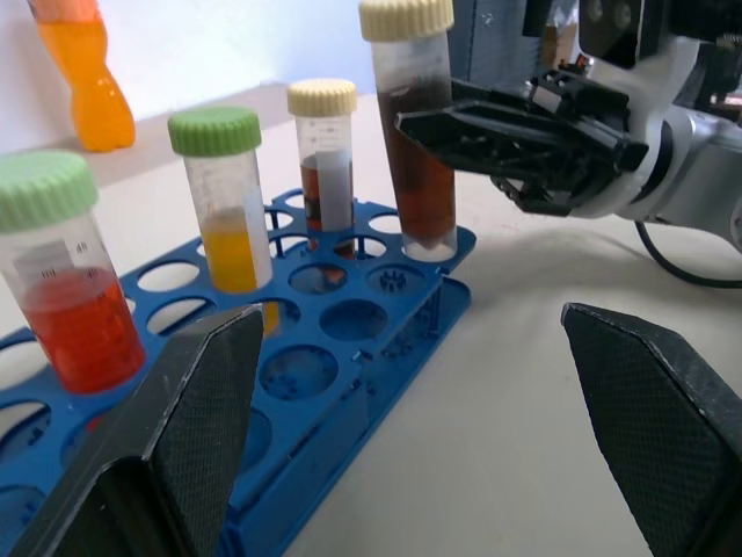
Depth reading at the green cap seen at x=216, y=134?
[1] 0.567 m [2] 0.312 m [3] 0.172 m
[3] 0.172 m
What length does the green cap seen at x=216, y=134 have?
[1] 0.034 m [2] 0.022 m
[1] 0.034 m
In this picture, how far from the camera is the cream ribbed cap seen at x=406, y=20?
[1] 0.105 m [2] 0.179 m
[2] 0.179 m
